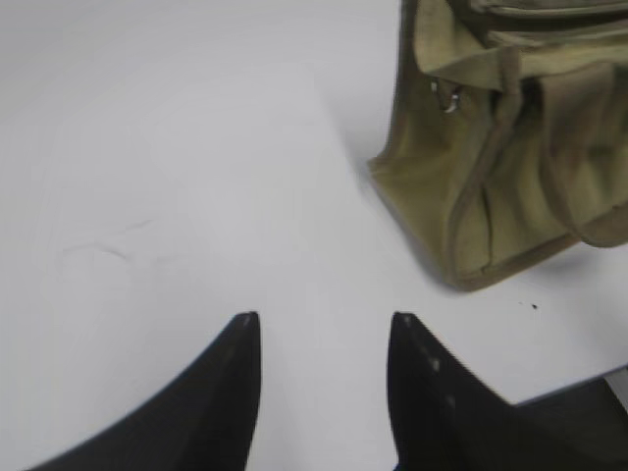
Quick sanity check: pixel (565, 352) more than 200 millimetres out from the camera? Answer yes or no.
Yes
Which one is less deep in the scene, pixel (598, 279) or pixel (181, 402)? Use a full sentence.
Weighing pixel (598, 279) against pixel (181, 402) for camera distance, the nearer is pixel (181, 402).
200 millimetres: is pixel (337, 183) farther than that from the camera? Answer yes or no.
Yes
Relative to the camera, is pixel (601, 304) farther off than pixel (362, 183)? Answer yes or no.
No
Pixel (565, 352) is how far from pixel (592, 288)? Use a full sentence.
The 3D distance between pixel (592, 288) and pixel (565, 352) comes to 60 millimetres.
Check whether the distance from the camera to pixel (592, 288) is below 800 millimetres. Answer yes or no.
Yes
